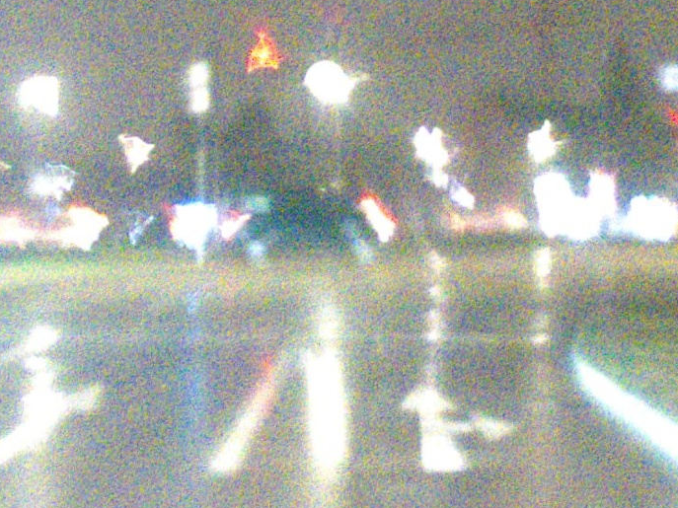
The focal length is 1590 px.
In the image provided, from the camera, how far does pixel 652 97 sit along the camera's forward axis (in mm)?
26029

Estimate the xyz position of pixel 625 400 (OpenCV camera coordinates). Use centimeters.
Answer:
(239, 117, 1324)

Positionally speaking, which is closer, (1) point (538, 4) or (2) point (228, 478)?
(2) point (228, 478)

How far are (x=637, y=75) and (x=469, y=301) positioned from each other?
4510 millimetres

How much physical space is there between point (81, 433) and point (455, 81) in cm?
1530

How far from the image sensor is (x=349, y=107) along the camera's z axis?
26.3 m

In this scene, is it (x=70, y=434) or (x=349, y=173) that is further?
(x=349, y=173)

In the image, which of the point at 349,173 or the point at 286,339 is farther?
the point at 349,173

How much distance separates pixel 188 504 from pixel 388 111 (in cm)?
1787

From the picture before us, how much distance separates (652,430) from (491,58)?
15198 millimetres

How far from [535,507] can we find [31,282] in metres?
23.8

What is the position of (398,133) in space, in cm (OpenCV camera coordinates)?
(99, -191, 2631)

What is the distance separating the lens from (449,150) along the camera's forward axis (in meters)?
26.3

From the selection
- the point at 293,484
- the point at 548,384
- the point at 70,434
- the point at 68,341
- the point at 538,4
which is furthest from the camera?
the point at 538,4

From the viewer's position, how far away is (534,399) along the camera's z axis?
13.7 metres

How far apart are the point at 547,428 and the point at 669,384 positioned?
1.84 meters

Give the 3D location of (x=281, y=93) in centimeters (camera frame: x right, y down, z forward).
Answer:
(-93, -251, 2610)

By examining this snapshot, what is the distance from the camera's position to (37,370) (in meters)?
16.1

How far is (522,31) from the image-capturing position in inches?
1025

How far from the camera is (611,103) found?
26088 mm

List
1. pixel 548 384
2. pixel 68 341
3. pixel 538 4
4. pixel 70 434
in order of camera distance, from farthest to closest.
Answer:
pixel 538 4 > pixel 68 341 > pixel 548 384 > pixel 70 434

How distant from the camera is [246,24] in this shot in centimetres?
2597

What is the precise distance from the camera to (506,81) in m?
26.2
